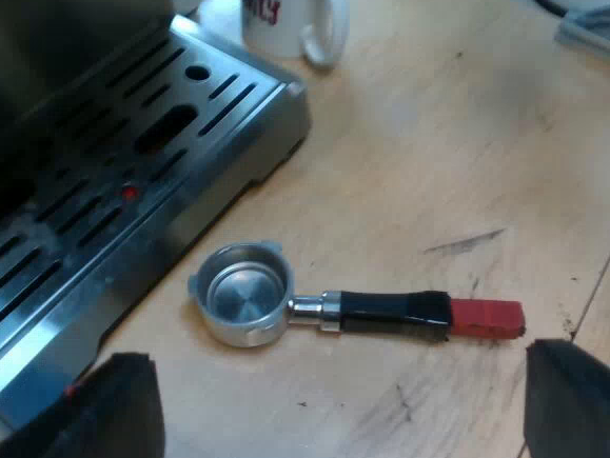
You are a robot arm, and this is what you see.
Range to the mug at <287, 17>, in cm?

approx. 54.5 centimetres

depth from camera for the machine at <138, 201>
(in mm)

approx. 391 millimetres

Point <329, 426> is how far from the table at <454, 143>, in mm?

approx. 267 millimetres

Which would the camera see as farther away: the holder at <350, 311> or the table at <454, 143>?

the table

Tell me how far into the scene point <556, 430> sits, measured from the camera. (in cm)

approx. 10.4 centimetres

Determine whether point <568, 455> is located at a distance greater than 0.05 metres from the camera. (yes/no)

yes

